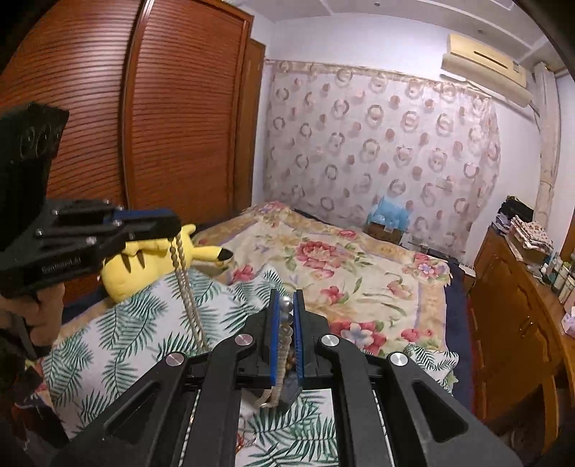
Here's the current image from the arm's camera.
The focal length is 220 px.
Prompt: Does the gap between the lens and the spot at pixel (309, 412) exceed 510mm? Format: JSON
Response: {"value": false}

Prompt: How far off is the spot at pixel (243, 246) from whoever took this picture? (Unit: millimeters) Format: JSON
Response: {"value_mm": 1120}

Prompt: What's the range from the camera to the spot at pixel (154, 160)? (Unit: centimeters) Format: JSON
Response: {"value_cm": 85.0}

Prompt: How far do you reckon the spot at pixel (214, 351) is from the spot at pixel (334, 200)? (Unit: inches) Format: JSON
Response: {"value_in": 84.8}

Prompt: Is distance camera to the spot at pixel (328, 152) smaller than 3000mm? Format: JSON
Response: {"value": true}

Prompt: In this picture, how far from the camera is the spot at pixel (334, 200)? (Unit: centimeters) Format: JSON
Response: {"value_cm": 211.7}

